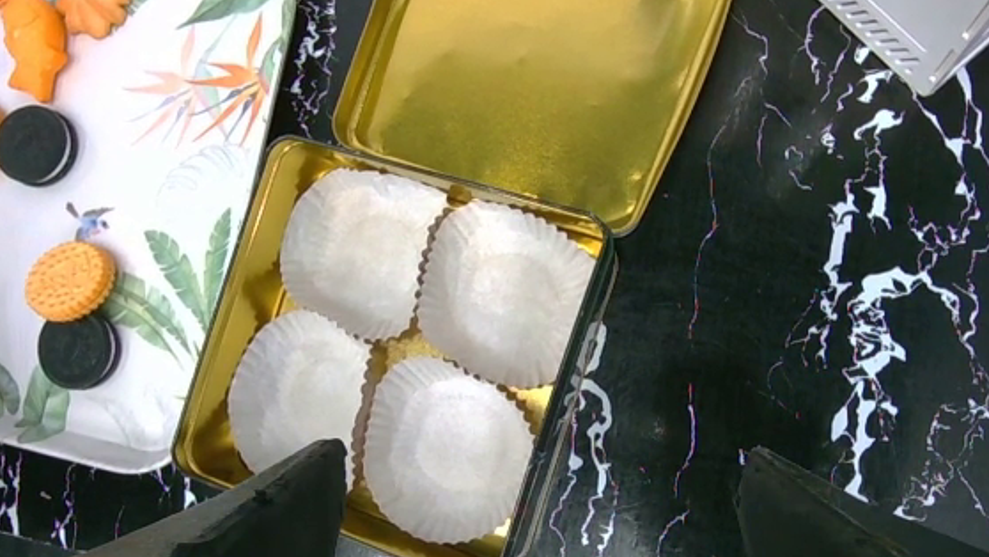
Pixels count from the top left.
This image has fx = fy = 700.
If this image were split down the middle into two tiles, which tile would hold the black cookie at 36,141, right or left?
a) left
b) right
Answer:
a)
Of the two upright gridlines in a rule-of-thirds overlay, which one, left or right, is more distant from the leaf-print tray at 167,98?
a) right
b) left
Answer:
a)
